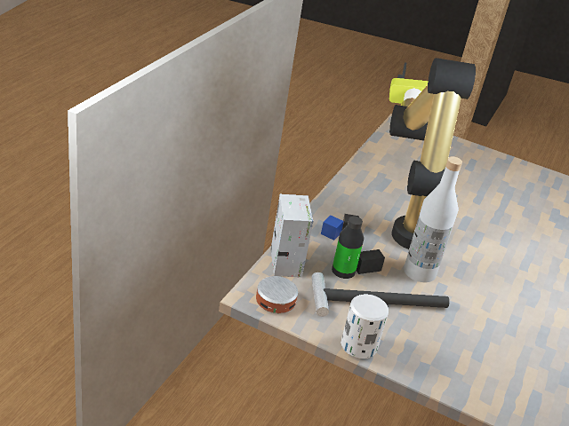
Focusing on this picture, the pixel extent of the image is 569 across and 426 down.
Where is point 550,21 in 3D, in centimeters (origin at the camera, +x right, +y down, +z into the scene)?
(163.5, -117.7, 473.9)

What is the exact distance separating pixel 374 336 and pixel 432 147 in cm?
48.0

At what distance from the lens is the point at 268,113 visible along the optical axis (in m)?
2.437

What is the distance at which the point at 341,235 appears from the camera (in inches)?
65.32

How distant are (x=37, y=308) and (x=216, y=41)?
4.128 ft

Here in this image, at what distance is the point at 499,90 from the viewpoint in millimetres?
4173

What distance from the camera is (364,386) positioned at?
2.581 metres

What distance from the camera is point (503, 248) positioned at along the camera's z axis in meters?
1.884

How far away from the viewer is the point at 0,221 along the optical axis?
118.70 inches

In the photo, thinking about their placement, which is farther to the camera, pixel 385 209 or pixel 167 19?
pixel 167 19

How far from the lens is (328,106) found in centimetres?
418.8

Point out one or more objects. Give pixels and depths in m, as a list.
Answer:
- block (370,262): 1.714 m
- can (276,295): 1.577 m

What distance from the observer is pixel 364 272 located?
5.663 feet

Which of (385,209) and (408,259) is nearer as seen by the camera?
(408,259)

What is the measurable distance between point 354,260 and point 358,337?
24.3cm

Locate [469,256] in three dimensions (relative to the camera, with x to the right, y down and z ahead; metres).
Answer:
(0.441, 0.105, 1.836)

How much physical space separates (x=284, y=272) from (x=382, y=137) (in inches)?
28.99

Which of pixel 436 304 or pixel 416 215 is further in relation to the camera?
pixel 416 215
